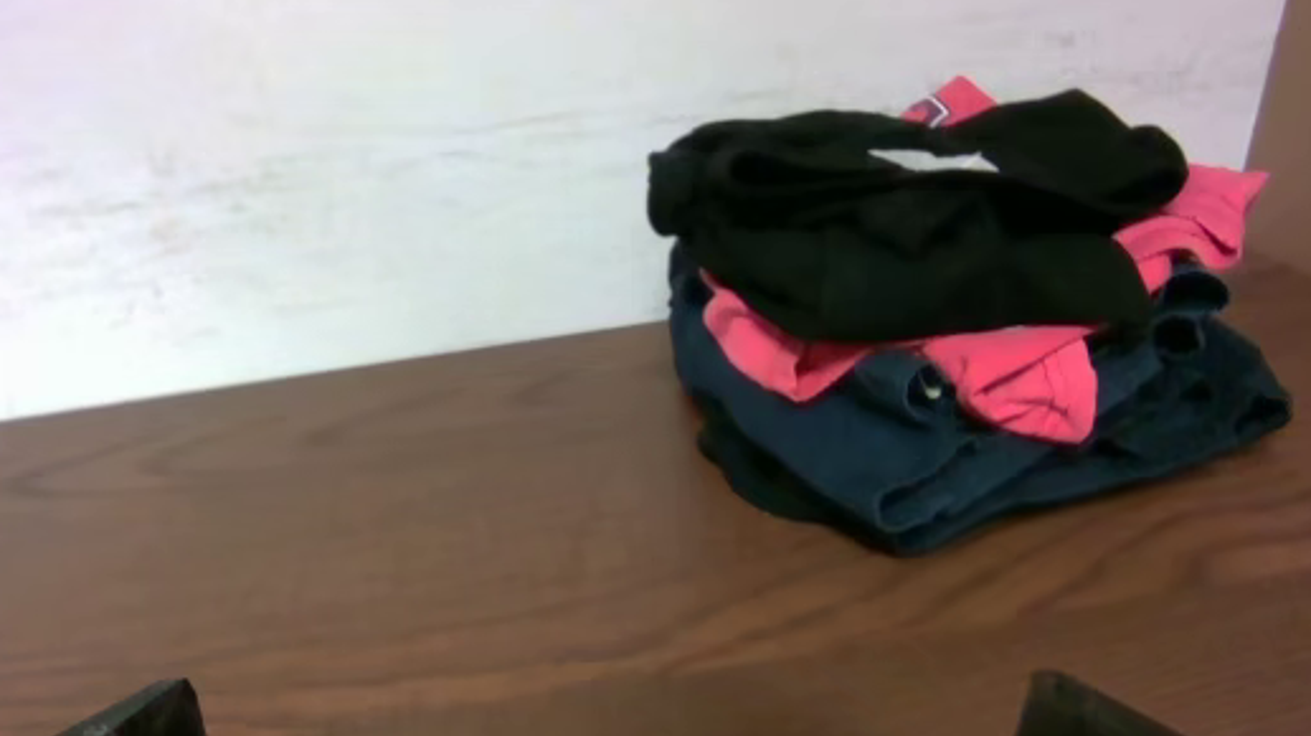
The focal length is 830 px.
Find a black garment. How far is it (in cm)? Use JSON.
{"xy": [873, 252], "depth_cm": 33.9}
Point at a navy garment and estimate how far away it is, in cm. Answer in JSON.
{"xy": [868, 460], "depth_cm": 34.7}
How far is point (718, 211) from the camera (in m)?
0.379
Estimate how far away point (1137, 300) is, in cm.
33.4
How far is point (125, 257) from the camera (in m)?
0.565
